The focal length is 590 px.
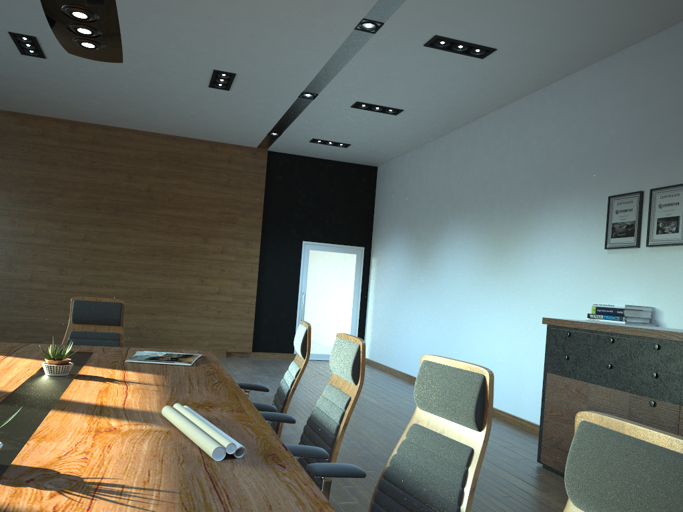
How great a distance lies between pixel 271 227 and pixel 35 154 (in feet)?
12.9

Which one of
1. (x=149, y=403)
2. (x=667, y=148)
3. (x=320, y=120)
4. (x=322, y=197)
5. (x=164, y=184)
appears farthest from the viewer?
(x=322, y=197)

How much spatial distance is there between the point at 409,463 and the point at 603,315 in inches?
135

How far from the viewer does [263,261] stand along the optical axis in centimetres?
1058

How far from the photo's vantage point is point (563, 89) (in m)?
6.14

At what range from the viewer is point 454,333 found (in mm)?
7931

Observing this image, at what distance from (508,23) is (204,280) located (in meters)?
6.73

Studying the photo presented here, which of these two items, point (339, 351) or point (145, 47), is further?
point (145, 47)

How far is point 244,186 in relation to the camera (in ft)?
34.0

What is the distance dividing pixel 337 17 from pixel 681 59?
286cm

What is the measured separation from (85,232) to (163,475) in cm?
889

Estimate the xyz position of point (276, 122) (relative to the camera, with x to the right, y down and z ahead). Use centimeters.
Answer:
(-96, -237, 869)

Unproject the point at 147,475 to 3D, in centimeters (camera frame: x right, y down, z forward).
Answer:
(-52, 52, 159)

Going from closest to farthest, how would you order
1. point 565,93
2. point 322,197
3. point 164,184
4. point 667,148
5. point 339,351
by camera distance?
point 339,351, point 667,148, point 565,93, point 164,184, point 322,197

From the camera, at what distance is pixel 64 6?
271cm

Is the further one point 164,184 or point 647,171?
point 164,184

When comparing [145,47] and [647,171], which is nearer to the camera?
[647,171]

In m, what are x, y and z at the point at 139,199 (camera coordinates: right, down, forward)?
(-3.37, -1.40, 9.83)

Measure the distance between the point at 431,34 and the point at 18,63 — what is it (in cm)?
495

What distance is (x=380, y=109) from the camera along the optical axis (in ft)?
25.2

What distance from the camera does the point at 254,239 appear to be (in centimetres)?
1042

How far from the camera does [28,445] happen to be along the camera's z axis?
5.83ft

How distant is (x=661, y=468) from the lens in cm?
104
